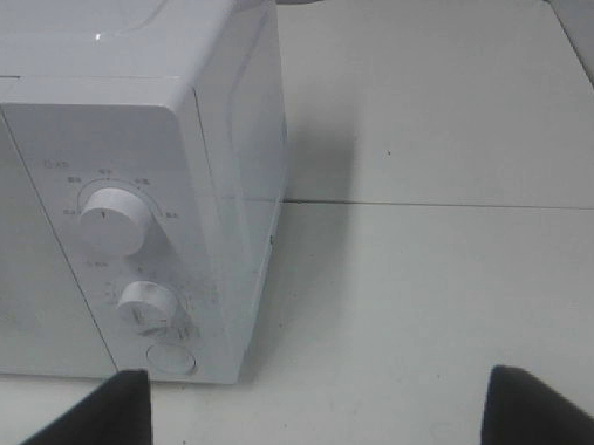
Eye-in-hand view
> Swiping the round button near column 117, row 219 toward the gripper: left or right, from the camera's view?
Right
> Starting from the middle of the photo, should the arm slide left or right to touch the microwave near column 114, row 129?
Left
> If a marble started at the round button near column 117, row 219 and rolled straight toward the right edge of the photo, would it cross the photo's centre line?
Yes
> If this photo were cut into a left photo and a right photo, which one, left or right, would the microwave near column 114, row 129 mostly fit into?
Left
